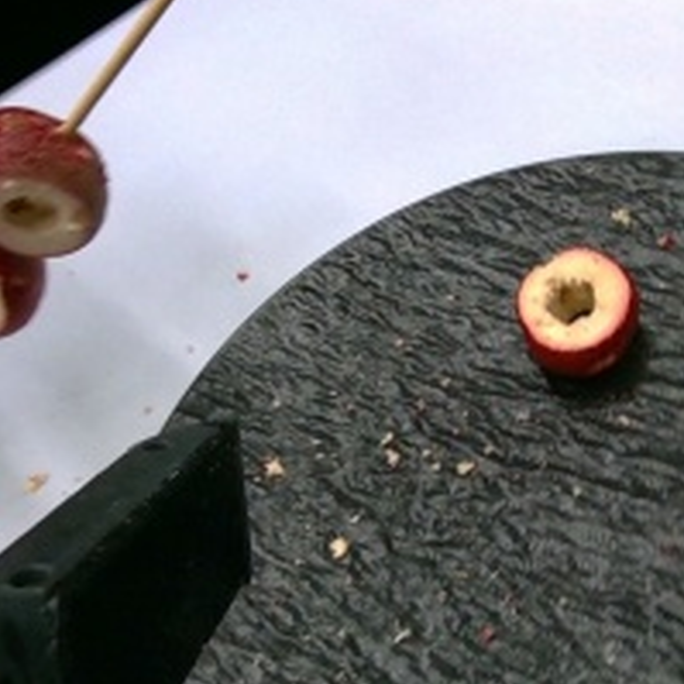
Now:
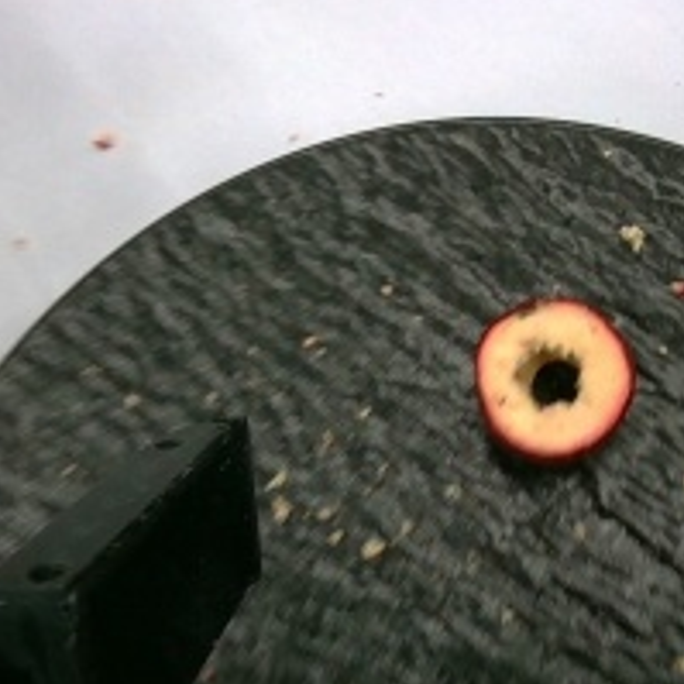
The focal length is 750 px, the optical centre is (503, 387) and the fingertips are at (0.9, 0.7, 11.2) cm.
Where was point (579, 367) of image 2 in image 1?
[591, 291]
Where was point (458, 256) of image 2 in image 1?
[499, 264]
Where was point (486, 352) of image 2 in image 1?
[523, 295]
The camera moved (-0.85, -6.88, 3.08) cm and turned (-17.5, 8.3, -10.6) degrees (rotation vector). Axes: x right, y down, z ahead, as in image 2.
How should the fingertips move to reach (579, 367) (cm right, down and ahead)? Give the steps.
Same point in image 1: (591, 291)
Lens distortion: small
With the camera's turn undone = (591, 291) rotated by (17.5, -8.3, 10.6) degrees = (525, 53)
Shift in y = 53 - 367 = -314 px
Pixels from centre = 53 - 387 = -334 px
Depth = (focal length × move down - pixels from centre × move ahead) / shift = (750 × (-6.88) - (-334) × 3.08) / (-314) = (-5160 - (-1028.72)) / (-314) = -4131.28 / (-314) = 13.2 cm
Right of the camera = (x - centre x) × depth / focal length = (579 - 503) × 13.2 / 750 = 1.3 cm
Down from the camera = (y - centre y) × depth / focal length = (367 - 387) × 13.2 / 750 = -0.4 cm
From the fingertips = (right, down, depth) - fingertips = (1.3, -0.4, 13.2) - (0.9, 0.7, 11.2) = (0.4, -1.1, 2.0) cm
Would the fingertips close on that exact spot? no
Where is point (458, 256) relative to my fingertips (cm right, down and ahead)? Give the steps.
Same point in image 1: (499, 264)
Lens distortion: small
With the camera's turn undone = (499, 264) rotated by (17.5, -8.3, 10.6) degrees = (432, -3)
Shift in y = -3 - 256 = -259 px
Pixels from centre = -3 - 387 = -390 px
Depth = (focal length × move down - pixels from centre × move ahead) / shift = (750 × (-6.88) - (-390) × 3.08) / (-259) = (-5160 - (-1201.2)) / (-259) = -3958.8 / (-259) = 15.3 cm
Right of the camera = (x - centre x) × depth / focal length = (458 - 503) × 15.3 / 750 = -0.9 cm
Down from the camera = (y - centre y) × depth / focal length = (256 - 387) × 15.3 / 750 = -2.7 cm
From the fingertips = (right, down, depth) - fingertips = (-0.9, -2.7, 15.3) - (0.9, 0.7, 11.2) = (-1.8, -3.4, 4.1) cm
Would the fingertips close on that exact spot? no
